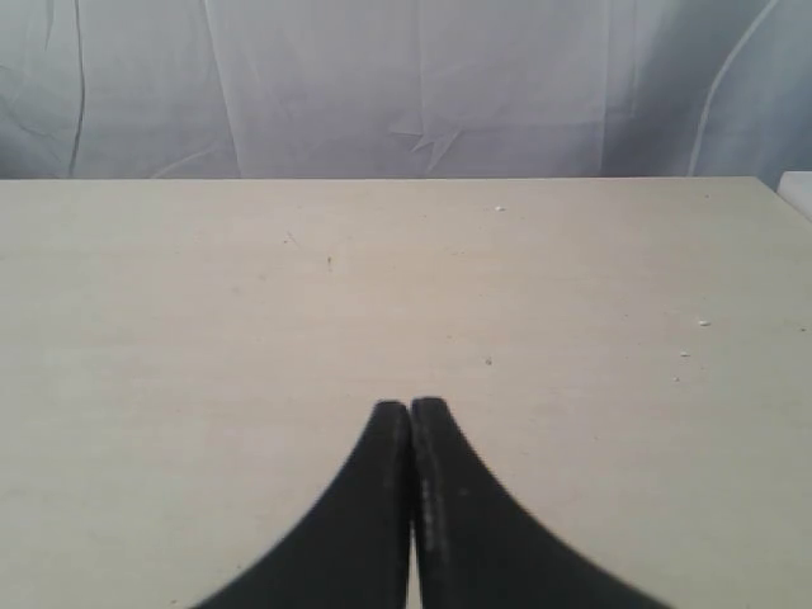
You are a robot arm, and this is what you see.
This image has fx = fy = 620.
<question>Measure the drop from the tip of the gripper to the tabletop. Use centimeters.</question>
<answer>19.1</answer>
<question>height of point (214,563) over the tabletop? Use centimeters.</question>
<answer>0.0</answer>
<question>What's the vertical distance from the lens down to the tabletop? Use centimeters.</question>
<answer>28.3</answer>
